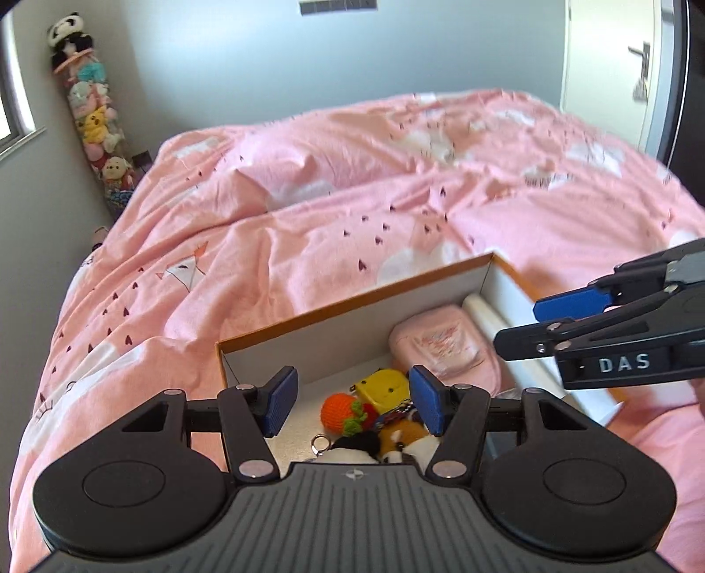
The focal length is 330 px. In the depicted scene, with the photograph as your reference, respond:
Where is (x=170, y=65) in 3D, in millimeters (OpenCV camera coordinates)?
(-1039, -1297, 1302)

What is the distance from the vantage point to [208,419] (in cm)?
8.9

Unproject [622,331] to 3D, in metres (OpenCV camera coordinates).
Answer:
(0.099, 0.014, 0.091)

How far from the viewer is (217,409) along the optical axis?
0.298ft

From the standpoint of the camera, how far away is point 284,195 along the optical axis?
60.5cm

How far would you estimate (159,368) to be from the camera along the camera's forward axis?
29.8 centimetres

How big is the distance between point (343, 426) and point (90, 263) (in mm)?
557

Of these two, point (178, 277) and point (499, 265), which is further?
point (178, 277)

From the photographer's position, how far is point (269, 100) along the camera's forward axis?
5.358 ft

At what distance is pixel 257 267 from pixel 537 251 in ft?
1.222

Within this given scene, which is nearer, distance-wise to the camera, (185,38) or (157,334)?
(157,334)

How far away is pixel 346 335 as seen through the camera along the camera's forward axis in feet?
1.041

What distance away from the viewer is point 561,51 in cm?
155.9

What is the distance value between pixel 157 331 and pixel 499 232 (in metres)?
0.465

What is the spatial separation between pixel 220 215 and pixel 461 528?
62.0 cm

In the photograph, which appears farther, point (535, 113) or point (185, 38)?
point (185, 38)

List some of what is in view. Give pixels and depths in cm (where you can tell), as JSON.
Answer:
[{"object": "pink pouch", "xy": [441, 348], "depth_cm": 31.6}, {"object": "orange crocheted fruit", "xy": [338, 409], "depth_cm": 29.3}, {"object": "yellow plush", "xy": [384, 386], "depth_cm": 32.9}, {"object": "pink duvet", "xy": [353, 199], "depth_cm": 57.6}, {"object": "door", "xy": [617, 66]}, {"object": "white case", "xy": [485, 315], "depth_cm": 34.1}]

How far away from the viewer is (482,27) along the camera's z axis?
1453 mm
